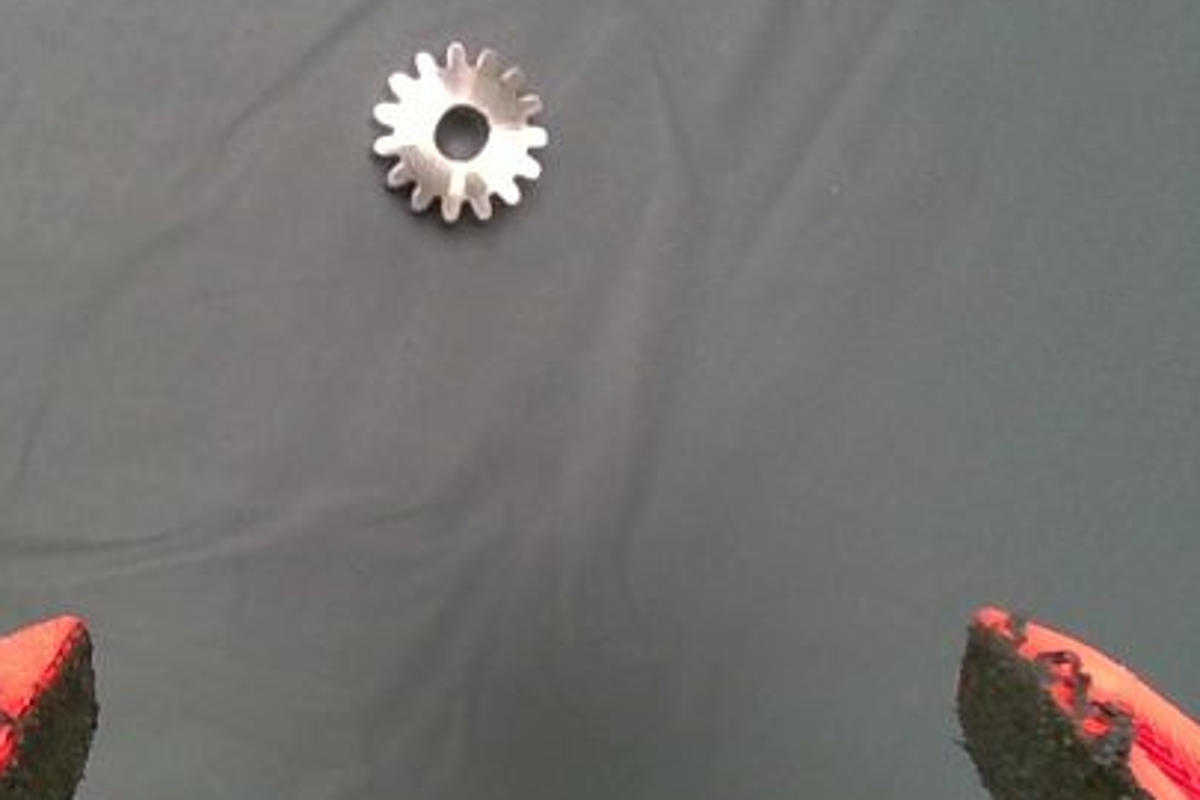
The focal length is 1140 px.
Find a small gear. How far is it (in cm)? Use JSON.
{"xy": [475, 96], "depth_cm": 32.7}
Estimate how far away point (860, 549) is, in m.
0.389
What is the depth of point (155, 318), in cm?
35.0
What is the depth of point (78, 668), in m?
0.095
